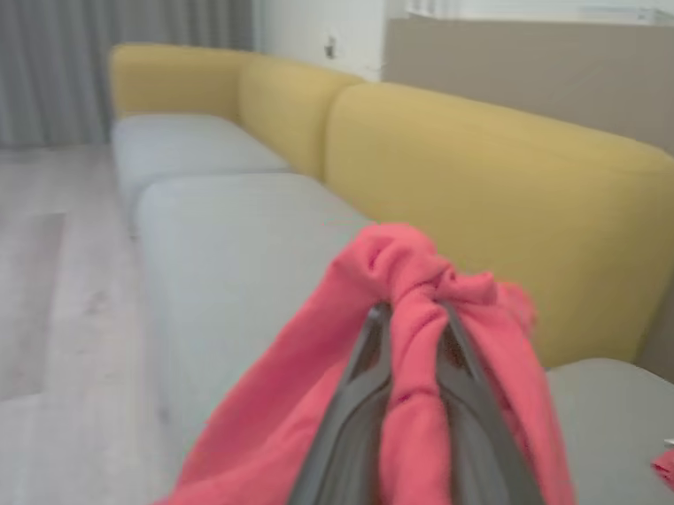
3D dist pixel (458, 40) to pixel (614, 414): 1.18 metres.
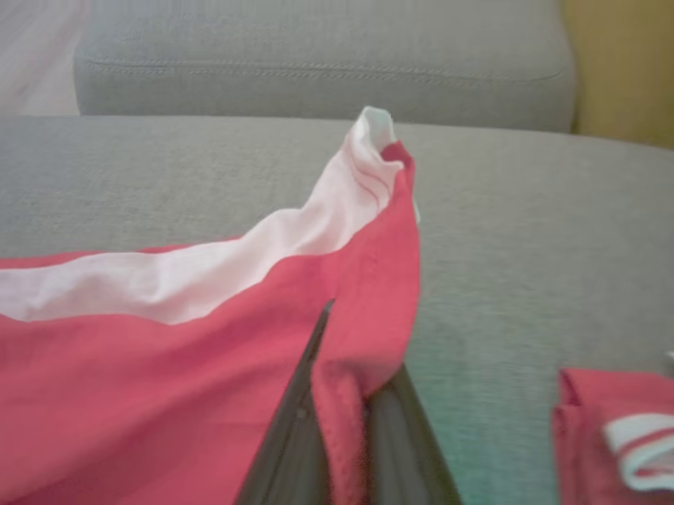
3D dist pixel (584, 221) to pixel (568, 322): 0.07 metres.
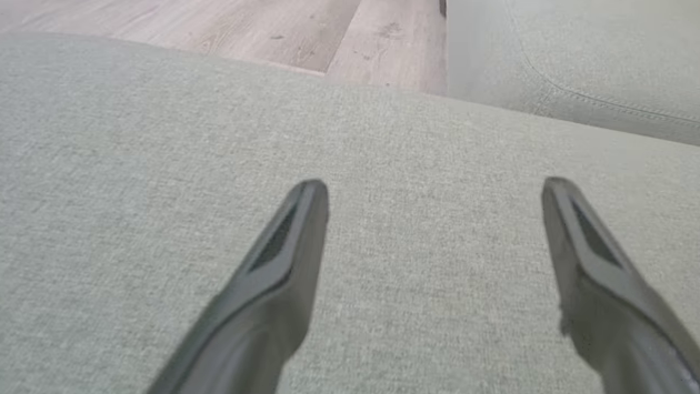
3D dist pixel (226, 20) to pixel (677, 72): 1.08 metres.
